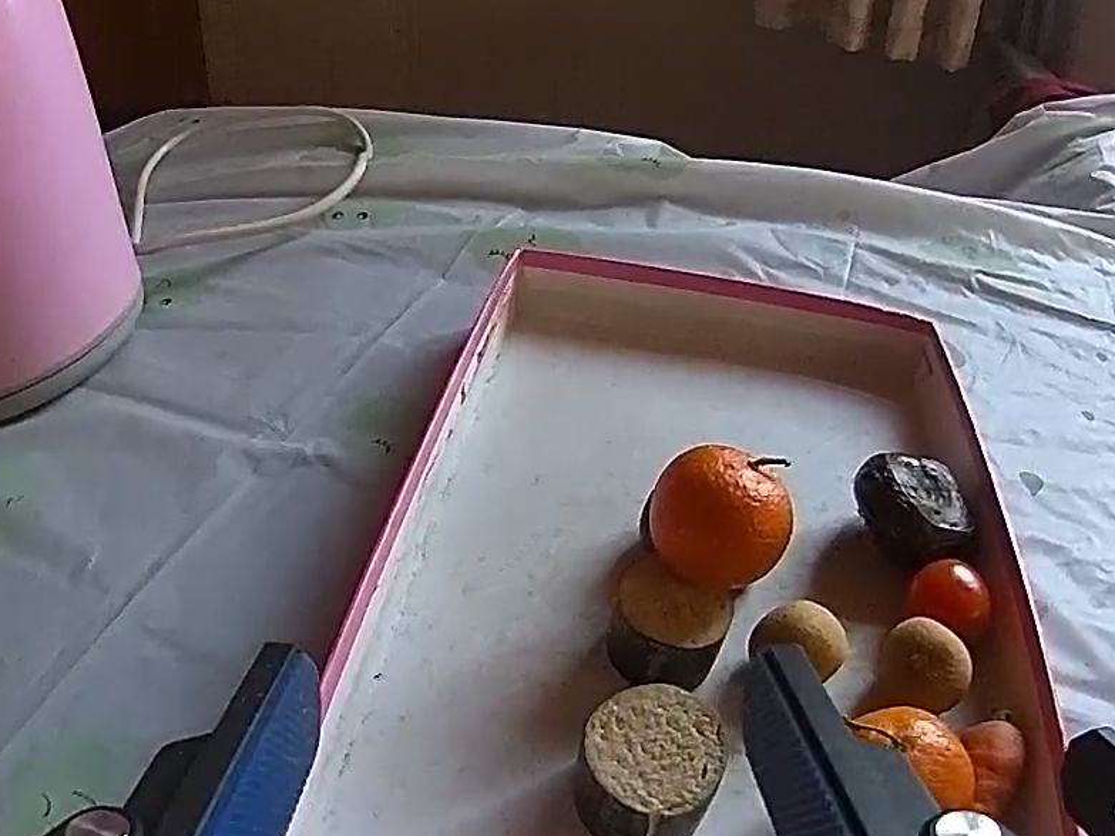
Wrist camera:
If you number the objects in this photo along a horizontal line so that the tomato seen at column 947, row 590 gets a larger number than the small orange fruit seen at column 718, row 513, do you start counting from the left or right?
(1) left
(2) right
1
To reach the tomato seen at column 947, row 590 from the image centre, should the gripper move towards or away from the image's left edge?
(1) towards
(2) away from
2
